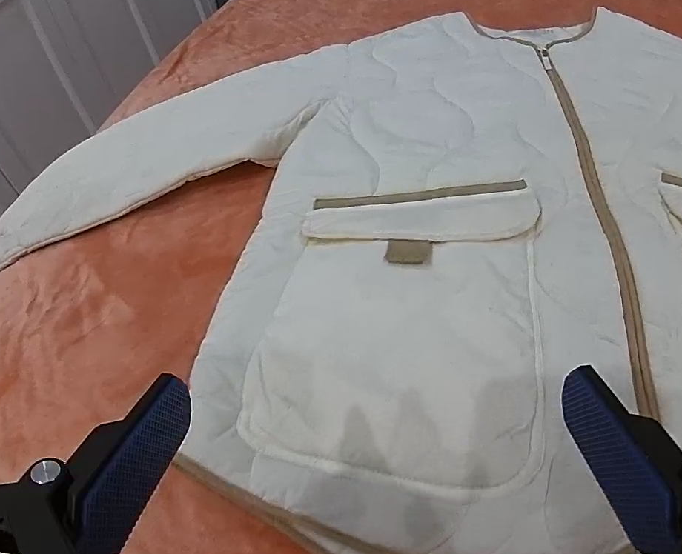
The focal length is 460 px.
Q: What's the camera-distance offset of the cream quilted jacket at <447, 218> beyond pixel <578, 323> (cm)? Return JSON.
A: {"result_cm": 6.6}
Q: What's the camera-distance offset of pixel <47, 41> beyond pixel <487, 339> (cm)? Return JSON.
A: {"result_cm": 68.5}
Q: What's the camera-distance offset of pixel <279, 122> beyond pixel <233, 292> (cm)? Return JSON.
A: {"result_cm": 9.3}
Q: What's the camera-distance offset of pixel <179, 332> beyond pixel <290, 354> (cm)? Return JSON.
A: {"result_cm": 5.6}
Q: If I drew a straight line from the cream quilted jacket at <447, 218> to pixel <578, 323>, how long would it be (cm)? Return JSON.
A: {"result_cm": 11.0}
